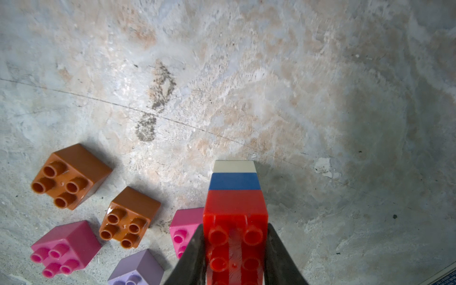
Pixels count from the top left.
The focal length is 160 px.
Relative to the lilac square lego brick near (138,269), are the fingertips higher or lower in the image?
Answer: higher
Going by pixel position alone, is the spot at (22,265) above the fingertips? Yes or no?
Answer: no
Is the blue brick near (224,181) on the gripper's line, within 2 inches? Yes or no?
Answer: yes
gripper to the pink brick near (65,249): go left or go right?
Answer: left
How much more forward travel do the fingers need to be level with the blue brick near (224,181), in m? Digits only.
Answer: 0.017
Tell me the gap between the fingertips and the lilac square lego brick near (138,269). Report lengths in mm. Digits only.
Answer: 109
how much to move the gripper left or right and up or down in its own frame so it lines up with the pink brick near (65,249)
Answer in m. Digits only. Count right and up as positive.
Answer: [-0.135, -0.043]
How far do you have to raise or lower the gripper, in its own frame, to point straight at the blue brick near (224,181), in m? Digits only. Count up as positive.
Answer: 0.021
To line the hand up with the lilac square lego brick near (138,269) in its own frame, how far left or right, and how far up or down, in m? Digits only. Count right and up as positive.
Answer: [-0.083, -0.069]
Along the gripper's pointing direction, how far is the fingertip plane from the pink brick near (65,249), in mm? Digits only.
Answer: 15
